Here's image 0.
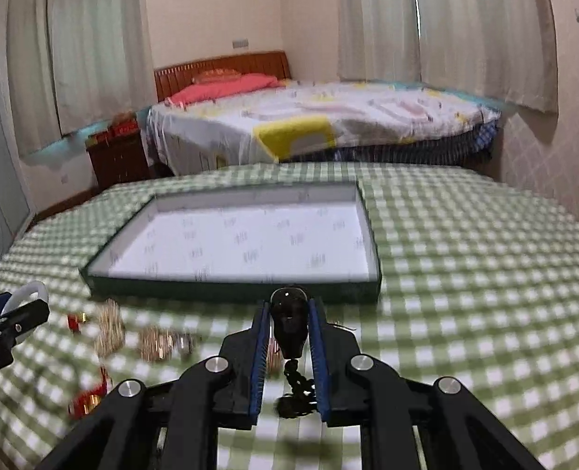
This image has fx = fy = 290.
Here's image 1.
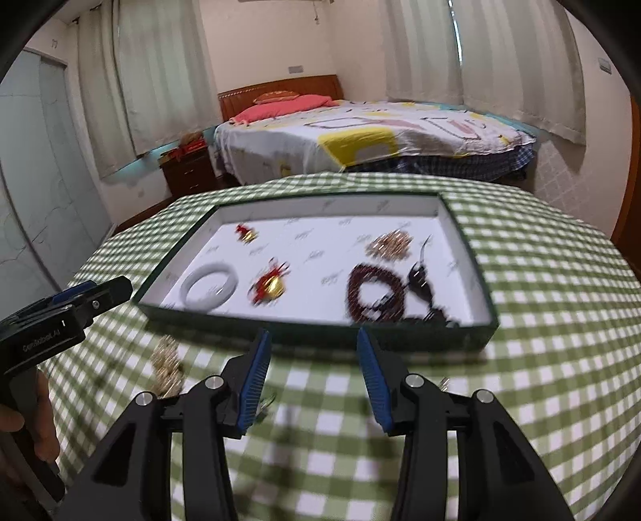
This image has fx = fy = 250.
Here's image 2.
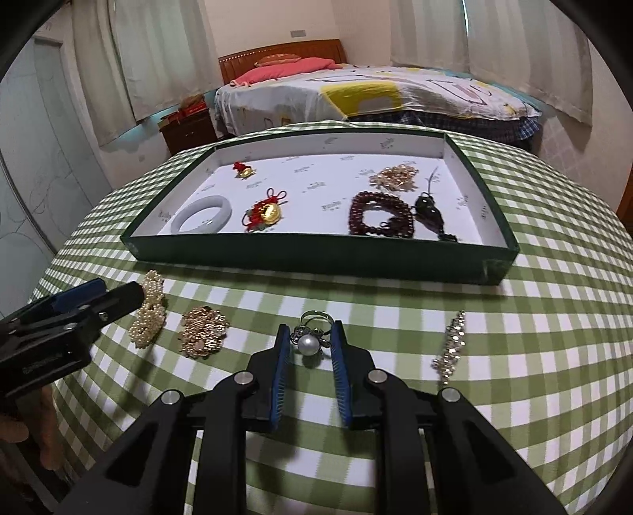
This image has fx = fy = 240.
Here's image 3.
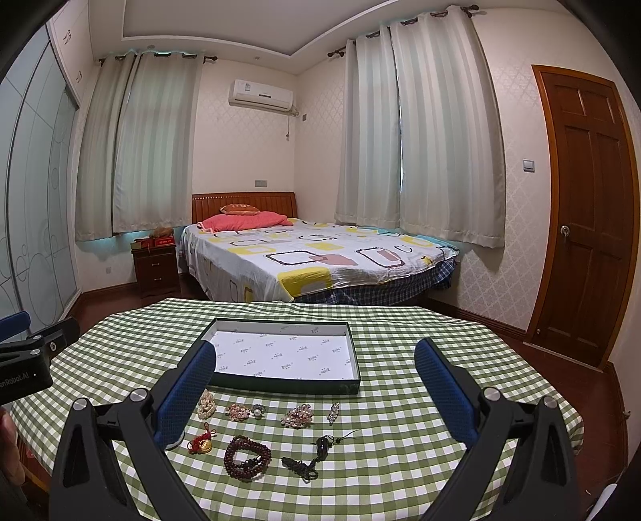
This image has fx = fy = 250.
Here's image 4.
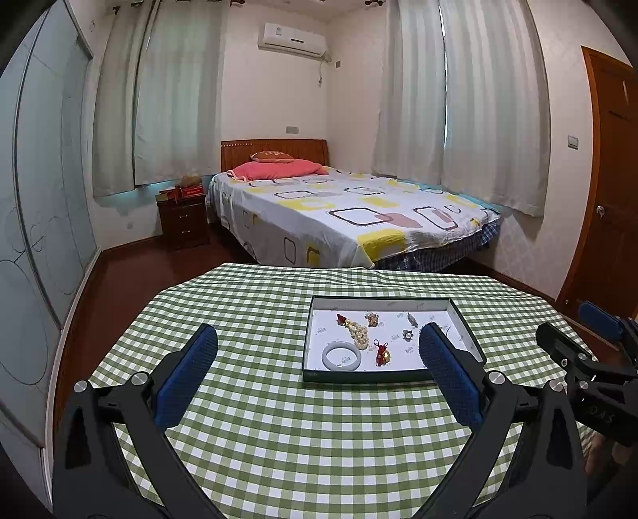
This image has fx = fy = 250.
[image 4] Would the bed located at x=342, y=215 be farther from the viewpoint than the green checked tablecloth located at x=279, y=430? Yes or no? yes
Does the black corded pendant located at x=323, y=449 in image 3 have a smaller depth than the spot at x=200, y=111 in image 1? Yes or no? yes
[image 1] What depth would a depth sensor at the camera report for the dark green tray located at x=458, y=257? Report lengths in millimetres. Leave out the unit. 211
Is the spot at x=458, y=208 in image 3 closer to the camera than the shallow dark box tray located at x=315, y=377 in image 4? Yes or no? no
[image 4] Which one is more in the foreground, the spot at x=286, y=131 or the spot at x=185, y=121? spot at x=185, y=121
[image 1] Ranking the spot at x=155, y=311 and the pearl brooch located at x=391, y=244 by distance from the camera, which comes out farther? pearl brooch located at x=391, y=244
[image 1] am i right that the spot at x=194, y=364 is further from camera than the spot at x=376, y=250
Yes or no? no
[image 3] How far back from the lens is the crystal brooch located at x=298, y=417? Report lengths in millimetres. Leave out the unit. 321
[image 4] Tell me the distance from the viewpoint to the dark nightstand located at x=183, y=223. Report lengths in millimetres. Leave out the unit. 1938
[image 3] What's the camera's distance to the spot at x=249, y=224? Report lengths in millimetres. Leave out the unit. 2275
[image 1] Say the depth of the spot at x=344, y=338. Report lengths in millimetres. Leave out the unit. 161
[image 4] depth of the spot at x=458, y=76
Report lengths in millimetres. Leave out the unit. 1279
